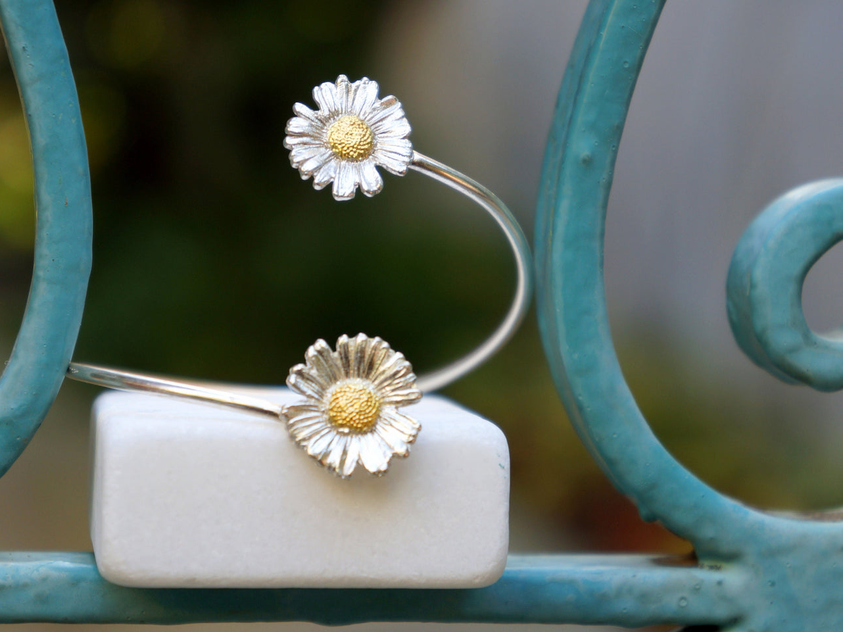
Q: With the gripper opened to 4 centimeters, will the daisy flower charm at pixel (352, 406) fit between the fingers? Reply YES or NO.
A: YES.
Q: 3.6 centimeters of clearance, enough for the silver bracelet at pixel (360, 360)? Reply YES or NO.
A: NO.
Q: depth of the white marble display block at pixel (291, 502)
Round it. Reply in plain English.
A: From the viewpoint of this photo, the white marble display block at pixel (291, 502) is 16 centimeters away.
